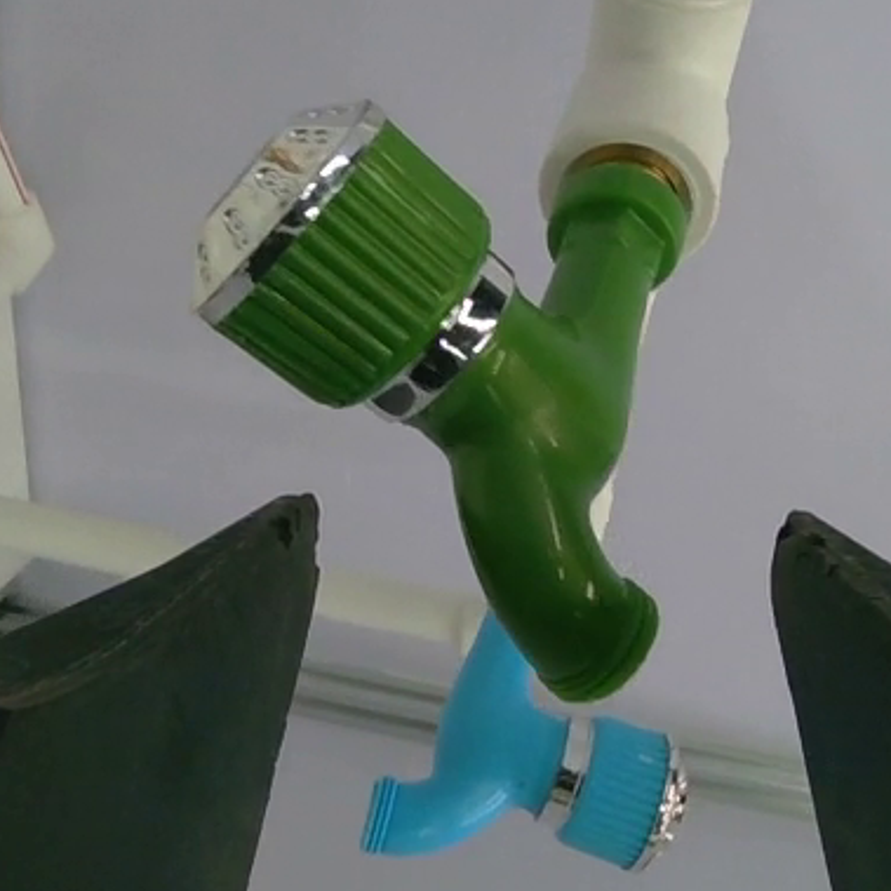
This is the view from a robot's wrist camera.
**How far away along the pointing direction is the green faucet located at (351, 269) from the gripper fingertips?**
0.8 cm

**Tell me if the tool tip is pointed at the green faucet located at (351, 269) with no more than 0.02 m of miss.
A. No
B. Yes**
A

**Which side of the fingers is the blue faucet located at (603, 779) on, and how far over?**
1.5 cm to the right

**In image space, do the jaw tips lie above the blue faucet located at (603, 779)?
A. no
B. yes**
B

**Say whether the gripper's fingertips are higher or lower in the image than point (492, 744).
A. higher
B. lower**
A

